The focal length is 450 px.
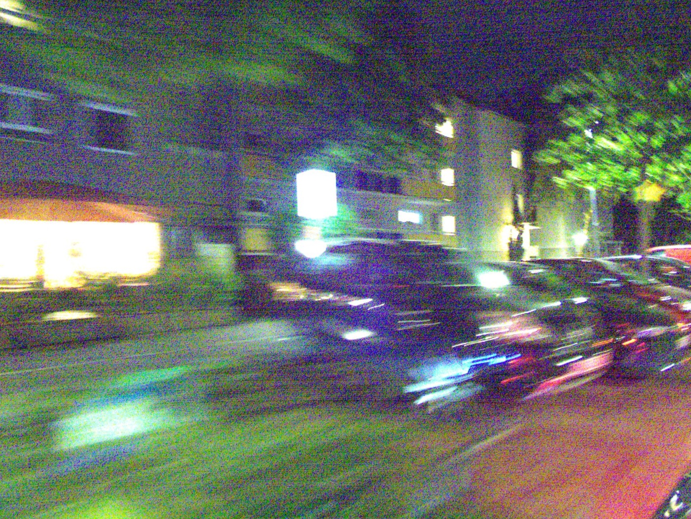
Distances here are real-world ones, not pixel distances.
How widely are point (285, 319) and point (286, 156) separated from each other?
329 inches

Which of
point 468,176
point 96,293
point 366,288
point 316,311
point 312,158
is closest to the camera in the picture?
point 366,288

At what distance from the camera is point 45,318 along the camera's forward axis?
788 centimetres

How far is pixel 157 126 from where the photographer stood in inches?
129

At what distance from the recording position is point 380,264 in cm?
589

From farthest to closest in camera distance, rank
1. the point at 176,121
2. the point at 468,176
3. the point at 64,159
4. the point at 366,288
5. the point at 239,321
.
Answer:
the point at 468,176 → the point at 64,159 → the point at 239,321 → the point at 366,288 → the point at 176,121

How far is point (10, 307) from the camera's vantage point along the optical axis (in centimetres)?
745

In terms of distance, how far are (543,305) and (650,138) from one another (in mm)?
8403

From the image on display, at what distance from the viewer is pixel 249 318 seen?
11196mm

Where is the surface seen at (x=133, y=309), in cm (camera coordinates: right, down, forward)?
(-421, 95, 885)

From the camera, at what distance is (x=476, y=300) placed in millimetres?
4101

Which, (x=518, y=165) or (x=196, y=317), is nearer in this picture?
(x=196, y=317)

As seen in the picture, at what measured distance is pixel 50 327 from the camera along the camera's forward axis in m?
7.82

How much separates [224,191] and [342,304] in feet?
36.9

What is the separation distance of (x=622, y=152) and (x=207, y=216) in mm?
12063

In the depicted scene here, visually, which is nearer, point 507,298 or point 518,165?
point 507,298

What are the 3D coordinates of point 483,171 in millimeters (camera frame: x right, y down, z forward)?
(7935, -4846, 25838)

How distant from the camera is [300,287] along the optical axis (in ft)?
20.5

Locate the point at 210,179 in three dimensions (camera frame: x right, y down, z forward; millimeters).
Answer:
(-4577, -2621, 15159)

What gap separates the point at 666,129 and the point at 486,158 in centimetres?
1655

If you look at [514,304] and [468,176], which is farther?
[468,176]

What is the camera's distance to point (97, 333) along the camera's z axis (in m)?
8.32

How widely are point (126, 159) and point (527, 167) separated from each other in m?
24.5
